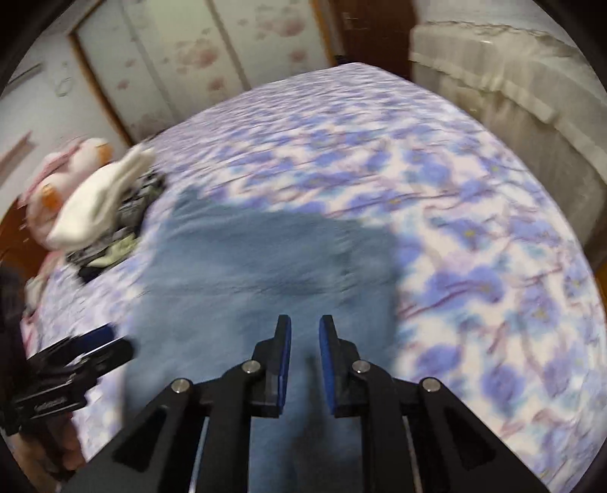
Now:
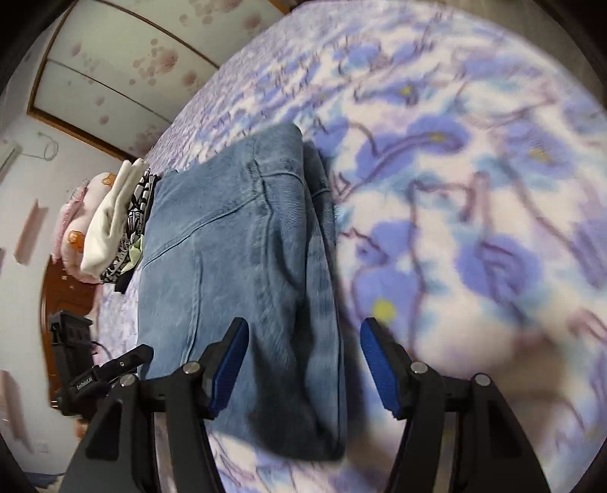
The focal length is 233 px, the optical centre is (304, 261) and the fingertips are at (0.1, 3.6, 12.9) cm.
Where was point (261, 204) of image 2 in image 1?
[348, 302]
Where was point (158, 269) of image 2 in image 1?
[175, 308]
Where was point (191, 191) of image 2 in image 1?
[240, 238]
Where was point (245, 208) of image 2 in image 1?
[325, 296]
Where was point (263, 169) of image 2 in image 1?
[361, 268]
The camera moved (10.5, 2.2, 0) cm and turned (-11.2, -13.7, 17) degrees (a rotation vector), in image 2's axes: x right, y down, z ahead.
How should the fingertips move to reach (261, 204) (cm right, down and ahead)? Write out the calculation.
In image 1: (348, 302)
Lens distortion: small
With the camera's turn undone = (348, 302) rotated by (11.2, 13.7, -17) degrees = (412, 234)
Parallax in x = 412 - 261 = 151 px
Pixels from centre = 412 - 304 = 108 px
Depth = (focal length * move right - pixels from centre * move ahead) / parallax = (233 * 10.5 - 108 * 0) / 151 = (2446.5 - 0) / 151 = 2446.5 / 151 = 16.2 cm
Right of the camera = (x - centre x) * depth / focal length = (261 - 304) * 16.2 / 233 = -3.0 cm
Down from the camera = (y - centre y) * depth / focal length = (204 - 261) * 16.2 / 233 = -4.0 cm
From the fingertips = (right, down, depth) - fingertips = (-3.0, -4.0, 16.2) - (0.1, 3.6, 12.9) = (-3.1, -7.6, 3.3) cm
Between the fingers? no
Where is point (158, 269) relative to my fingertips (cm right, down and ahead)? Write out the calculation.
In image 1: (175, 308)
Lens distortion: too large to triangulate
Depth by eye ≈ 23.1 cm
Right of the camera ≈ -16.8 cm
Down from the camera ≈ 1.0 cm
From the fingertips = (right, down, depth) - fingertips = (-16.8, 1.0, 23.1) - (0.1, 3.6, 12.9) = (-16.9, -2.6, 10.2) cm
Between the fingers? no
